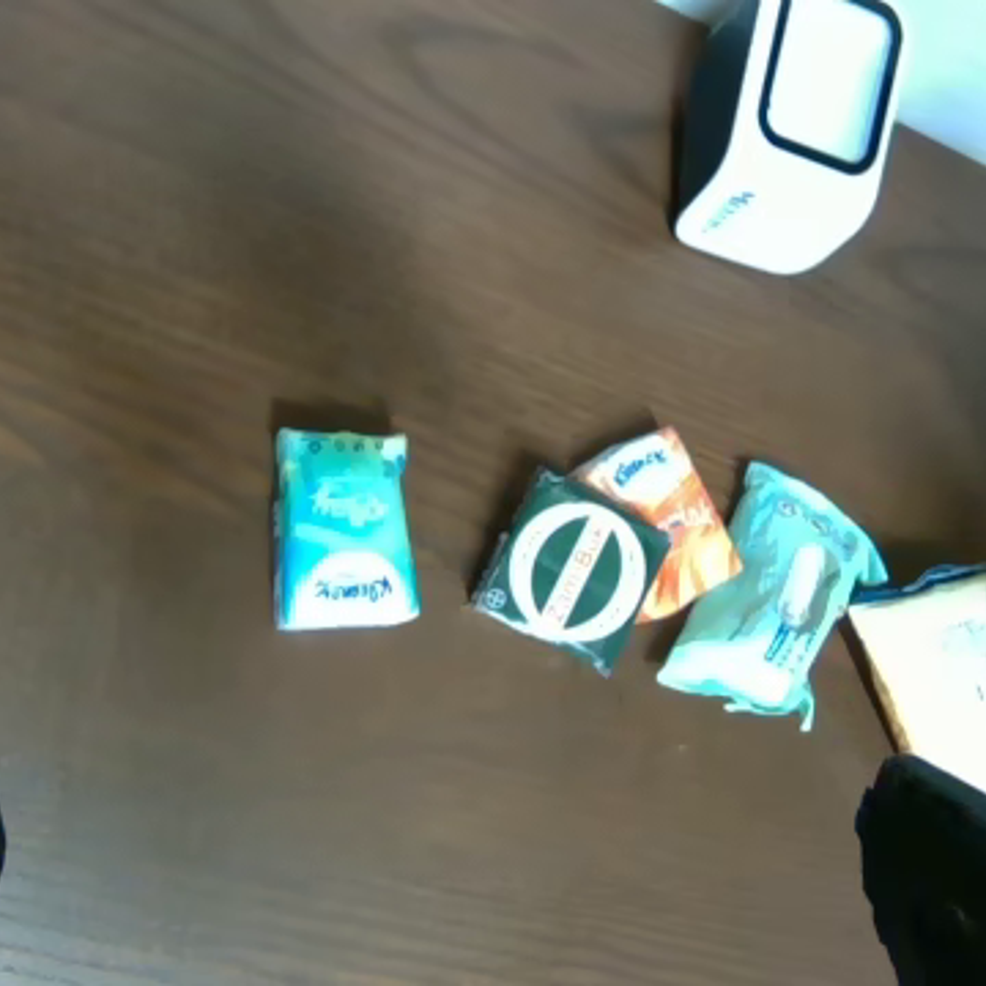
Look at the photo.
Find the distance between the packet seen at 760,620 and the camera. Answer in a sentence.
From where the picture was taken, the packet seen at 760,620 is about 384 millimetres away.
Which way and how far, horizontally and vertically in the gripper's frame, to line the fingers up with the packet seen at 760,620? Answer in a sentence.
In the gripper frame, pointing the fingers straight at the packet seen at 760,620 calls for a shift of 145 millimetres right and 146 millimetres down.
